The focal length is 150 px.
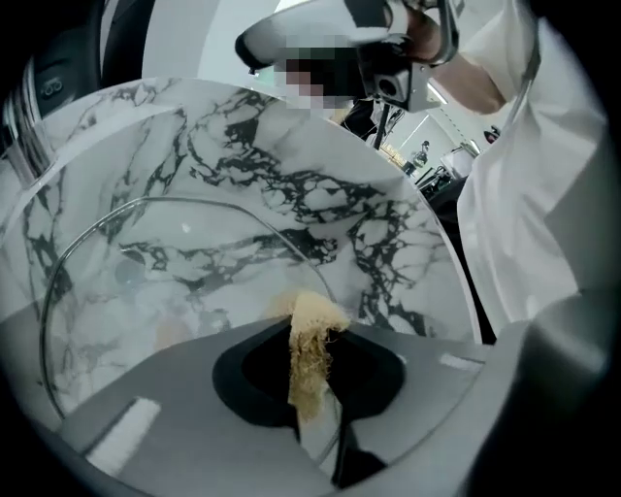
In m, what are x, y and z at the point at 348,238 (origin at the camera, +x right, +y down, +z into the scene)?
(0.072, -0.014, 0.247)

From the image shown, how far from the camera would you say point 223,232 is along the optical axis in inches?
7.70

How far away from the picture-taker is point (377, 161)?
0.16 m

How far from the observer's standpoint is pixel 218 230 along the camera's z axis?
193 mm

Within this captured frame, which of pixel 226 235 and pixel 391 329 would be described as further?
pixel 226 235

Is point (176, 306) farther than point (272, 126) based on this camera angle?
No

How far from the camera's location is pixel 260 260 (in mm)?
198

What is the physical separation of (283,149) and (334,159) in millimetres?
67

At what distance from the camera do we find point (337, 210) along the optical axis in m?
0.23

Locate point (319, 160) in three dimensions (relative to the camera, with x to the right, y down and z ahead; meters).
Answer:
(0.017, -0.111, 0.173)

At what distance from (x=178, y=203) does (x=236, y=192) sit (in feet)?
0.33

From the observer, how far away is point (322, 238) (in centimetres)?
27.0

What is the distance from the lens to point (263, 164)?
0.19 m

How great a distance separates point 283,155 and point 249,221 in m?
0.11

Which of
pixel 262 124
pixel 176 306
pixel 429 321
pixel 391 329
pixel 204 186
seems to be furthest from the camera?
pixel 204 186

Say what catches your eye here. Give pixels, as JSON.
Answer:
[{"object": "glass pot lid", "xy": [174, 282]}]

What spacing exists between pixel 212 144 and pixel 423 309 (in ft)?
1.03

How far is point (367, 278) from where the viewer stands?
6.33 inches
